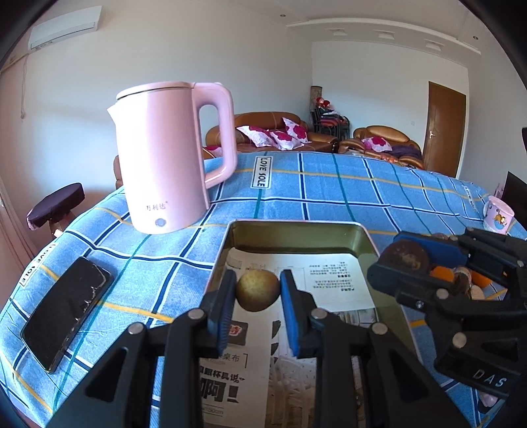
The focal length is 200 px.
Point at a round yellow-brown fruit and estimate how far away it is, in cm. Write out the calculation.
Pixel: (257, 287)
Opposite edges: (258, 269), (258, 311)
Apparent size = 311 − 269 = 42 px
Actual size ≈ 2.4 cm
Depth = focal length × actual size ÷ apparent size = 200 × 2.4 ÷ 42 = 11.4 cm
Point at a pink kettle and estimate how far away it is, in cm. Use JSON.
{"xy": [156, 118], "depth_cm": 20.7}
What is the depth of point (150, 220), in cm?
26.6
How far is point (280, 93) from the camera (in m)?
3.034
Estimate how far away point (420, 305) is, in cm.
7.0
